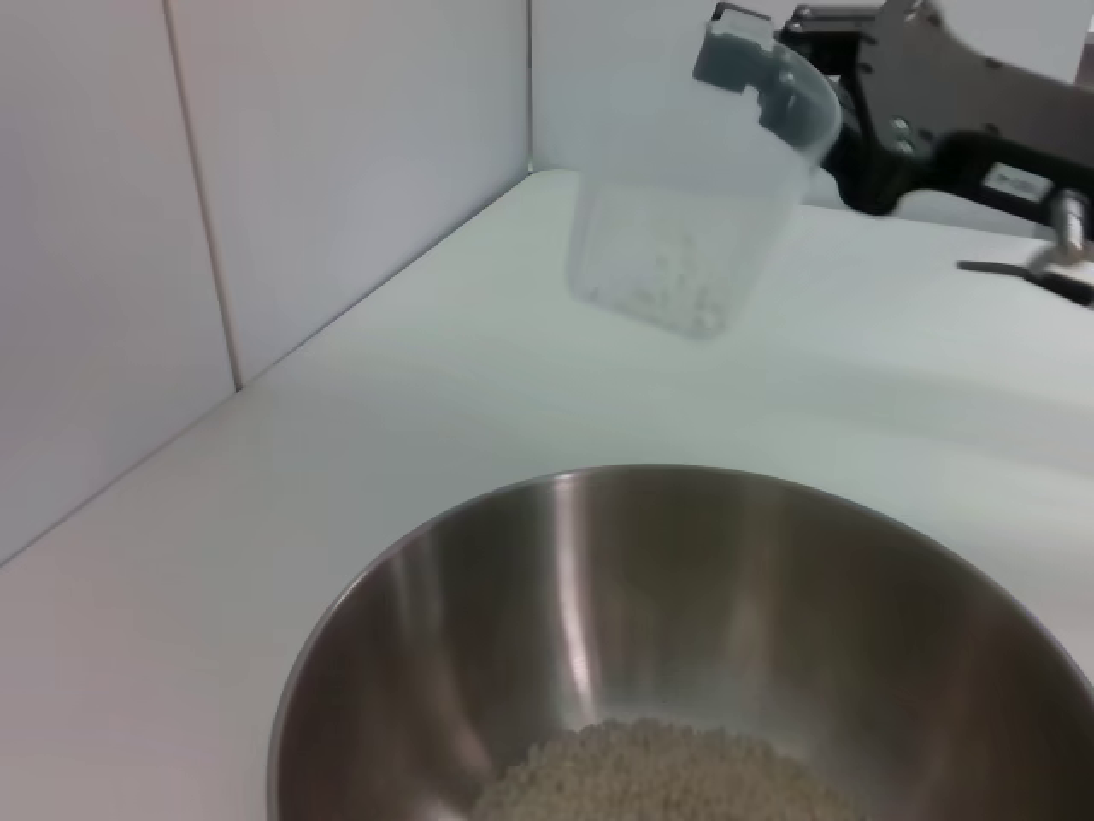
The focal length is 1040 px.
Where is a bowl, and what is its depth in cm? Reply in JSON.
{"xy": [754, 606], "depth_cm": 37.9}
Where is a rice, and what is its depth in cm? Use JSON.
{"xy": [643, 770], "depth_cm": 36.6}
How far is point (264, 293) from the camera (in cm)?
58.2
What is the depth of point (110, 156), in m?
0.462
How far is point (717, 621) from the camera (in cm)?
38.3
